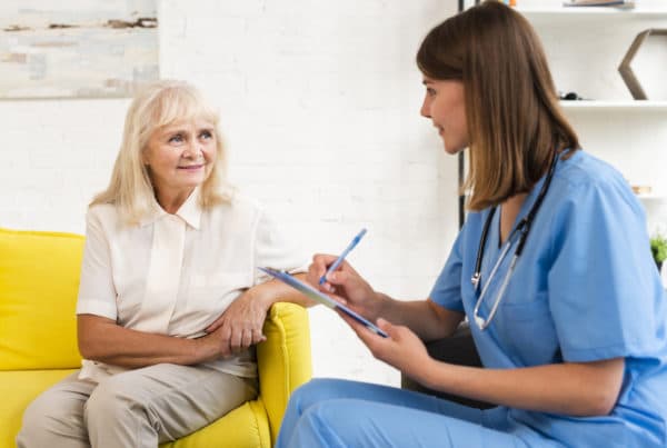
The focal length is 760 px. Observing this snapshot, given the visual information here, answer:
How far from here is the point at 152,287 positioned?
1865mm

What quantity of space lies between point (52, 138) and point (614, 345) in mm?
2426

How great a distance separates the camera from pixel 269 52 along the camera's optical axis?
9.63ft

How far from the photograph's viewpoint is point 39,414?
1.70 meters

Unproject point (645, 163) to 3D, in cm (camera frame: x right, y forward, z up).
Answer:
(124, 302, 24)

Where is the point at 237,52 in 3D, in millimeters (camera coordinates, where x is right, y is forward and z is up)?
(-372, 2934, 662)

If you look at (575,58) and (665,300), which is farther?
(575,58)

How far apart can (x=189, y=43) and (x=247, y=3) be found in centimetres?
27

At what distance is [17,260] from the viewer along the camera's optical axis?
2.25 meters

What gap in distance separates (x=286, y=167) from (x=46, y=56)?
1015 mm

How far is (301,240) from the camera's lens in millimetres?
3006

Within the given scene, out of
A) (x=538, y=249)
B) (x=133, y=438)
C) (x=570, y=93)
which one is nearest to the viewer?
(x=538, y=249)

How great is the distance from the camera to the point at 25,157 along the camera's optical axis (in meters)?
2.95

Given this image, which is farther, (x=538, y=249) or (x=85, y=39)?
(x=85, y=39)

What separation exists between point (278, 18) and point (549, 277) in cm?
201

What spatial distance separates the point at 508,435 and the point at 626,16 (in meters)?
2.10

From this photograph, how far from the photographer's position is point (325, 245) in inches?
119

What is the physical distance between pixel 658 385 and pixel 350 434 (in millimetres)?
492

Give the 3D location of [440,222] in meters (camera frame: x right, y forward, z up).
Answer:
(0.43, 3.02, 0.00)

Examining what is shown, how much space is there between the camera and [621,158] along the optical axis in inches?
119

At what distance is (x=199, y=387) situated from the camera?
1.75 metres

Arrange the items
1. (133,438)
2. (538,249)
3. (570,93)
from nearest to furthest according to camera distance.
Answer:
(538,249), (133,438), (570,93)

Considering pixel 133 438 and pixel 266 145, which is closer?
pixel 133 438
